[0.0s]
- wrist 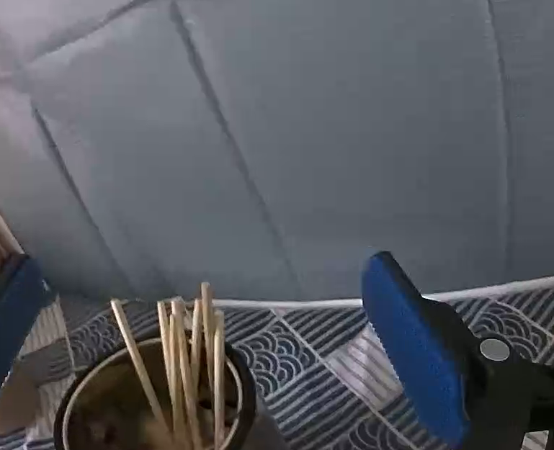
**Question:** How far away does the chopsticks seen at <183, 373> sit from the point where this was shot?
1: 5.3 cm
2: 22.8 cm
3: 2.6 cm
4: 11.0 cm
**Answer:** 2: 22.8 cm

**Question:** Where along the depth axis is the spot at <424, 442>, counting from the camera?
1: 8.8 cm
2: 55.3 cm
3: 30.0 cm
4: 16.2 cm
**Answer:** 3: 30.0 cm

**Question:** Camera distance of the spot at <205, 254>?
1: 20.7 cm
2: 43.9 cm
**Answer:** 2: 43.9 cm

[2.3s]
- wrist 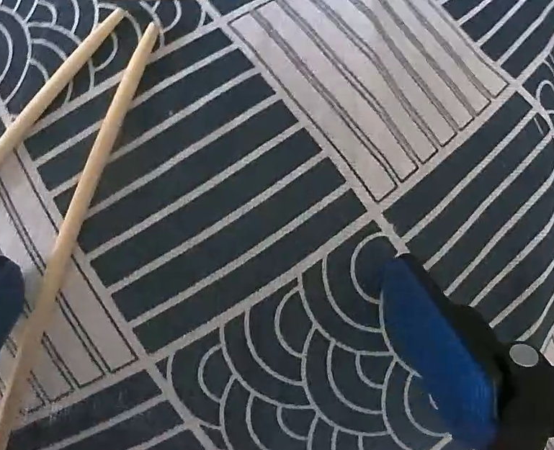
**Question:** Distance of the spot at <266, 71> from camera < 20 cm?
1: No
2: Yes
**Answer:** 2: Yes

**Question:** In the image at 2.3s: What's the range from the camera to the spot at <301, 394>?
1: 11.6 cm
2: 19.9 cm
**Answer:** 1: 11.6 cm

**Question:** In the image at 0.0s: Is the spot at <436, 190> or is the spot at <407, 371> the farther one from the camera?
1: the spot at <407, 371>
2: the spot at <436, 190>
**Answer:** 2: the spot at <436, 190>

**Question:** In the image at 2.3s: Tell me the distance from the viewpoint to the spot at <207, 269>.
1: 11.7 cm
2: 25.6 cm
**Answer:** 1: 11.7 cm

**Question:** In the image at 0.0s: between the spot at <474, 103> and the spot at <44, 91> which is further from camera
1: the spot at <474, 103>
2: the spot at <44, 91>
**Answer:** 2: the spot at <44, 91>

